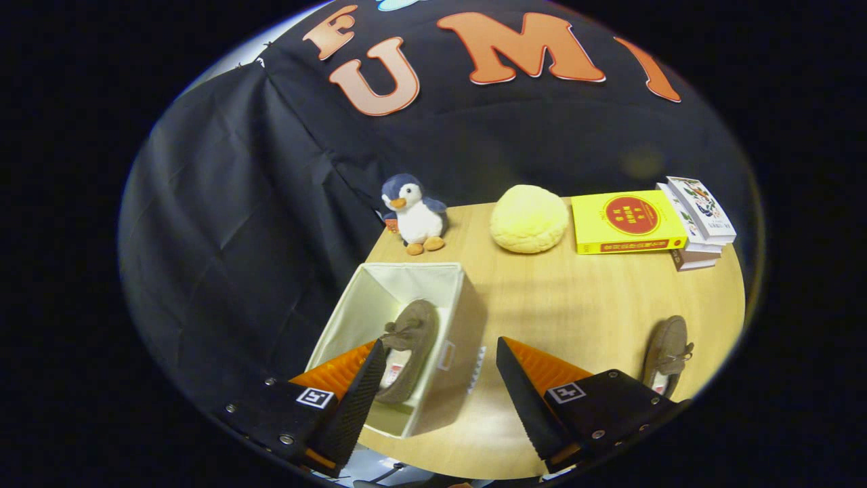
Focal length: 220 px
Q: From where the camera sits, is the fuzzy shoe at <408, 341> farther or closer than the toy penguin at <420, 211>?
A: closer
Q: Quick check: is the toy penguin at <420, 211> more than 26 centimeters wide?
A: no
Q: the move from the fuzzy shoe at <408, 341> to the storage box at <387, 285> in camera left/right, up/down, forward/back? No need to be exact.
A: left by 4 centimeters, up by 11 centimeters and forward by 3 centimeters
